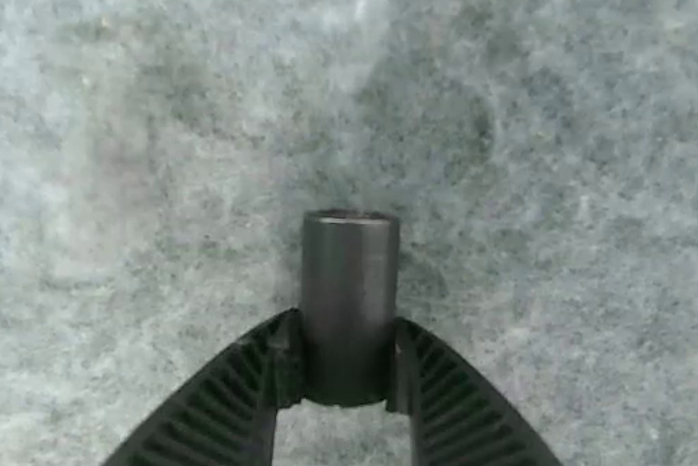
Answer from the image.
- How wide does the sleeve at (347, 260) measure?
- 2 cm.
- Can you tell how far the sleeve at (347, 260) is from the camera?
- 11 cm.
